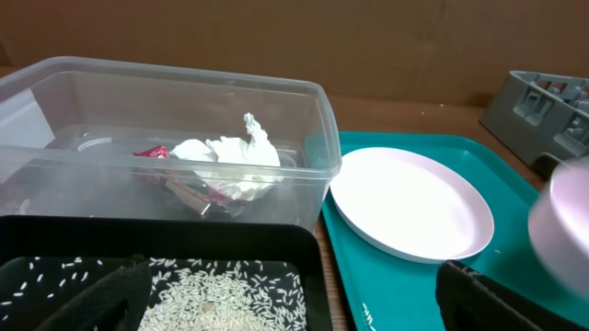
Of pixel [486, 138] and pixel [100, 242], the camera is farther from pixel [486, 138].
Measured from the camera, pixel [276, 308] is twenty-four centimetres away.
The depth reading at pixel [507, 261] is thirty-one centimetres.
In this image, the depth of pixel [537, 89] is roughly forty-eight centimetres.
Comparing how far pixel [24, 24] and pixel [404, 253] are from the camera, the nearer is pixel [404, 253].
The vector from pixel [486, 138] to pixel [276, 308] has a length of fifty centimetres.
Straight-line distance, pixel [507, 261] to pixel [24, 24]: eighty centimetres.
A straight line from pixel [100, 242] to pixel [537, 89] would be sixty-four centimetres long.
